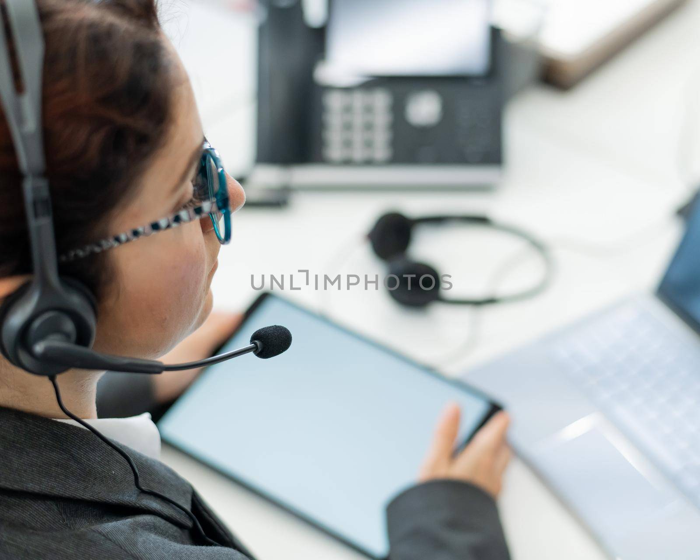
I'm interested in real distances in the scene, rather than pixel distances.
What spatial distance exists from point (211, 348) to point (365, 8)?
51 cm

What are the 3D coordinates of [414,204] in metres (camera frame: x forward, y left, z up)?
(0.92, -0.09, 0.11)

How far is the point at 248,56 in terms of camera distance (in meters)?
1.13

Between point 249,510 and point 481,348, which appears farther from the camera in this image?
point 481,348

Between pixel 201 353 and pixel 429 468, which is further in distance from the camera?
pixel 201 353

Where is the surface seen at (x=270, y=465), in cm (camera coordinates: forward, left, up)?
(63, 8, -18)

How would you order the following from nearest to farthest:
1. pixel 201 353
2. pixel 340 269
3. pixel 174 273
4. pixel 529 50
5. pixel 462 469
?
pixel 174 273, pixel 462 469, pixel 201 353, pixel 340 269, pixel 529 50

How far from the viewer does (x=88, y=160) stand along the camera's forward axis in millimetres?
320

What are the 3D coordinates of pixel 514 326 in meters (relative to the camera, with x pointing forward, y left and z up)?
(0.77, -0.19, -0.05)

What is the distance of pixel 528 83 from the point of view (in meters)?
1.06

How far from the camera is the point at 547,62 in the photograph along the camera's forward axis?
41.2 inches

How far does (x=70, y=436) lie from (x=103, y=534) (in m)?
0.08

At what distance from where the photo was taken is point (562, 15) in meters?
1.05

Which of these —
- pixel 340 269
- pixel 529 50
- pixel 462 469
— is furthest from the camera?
pixel 529 50

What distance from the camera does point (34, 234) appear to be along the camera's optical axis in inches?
12.0

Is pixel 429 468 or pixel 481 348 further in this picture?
pixel 481 348

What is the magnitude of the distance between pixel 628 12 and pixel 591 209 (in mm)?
384

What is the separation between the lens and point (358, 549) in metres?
0.58

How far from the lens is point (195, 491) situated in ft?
1.73

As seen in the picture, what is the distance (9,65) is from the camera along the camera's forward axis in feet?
0.93

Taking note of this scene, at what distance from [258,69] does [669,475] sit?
2.33 feet

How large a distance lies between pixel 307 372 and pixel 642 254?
0.47 metres

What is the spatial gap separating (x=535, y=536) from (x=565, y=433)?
110 mm
